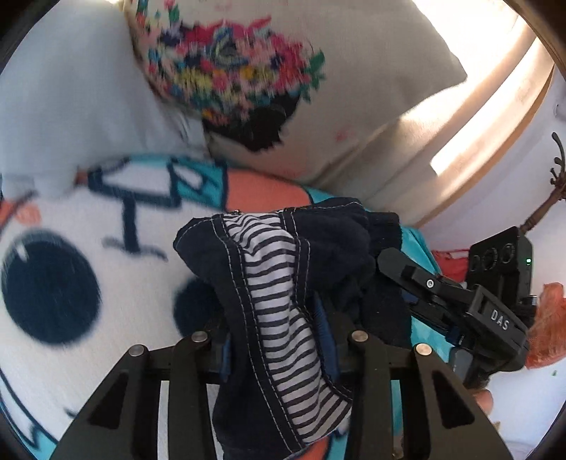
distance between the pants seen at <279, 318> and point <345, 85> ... 0.189 m
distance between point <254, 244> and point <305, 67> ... 0.147 m
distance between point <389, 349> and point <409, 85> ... 0.228 m
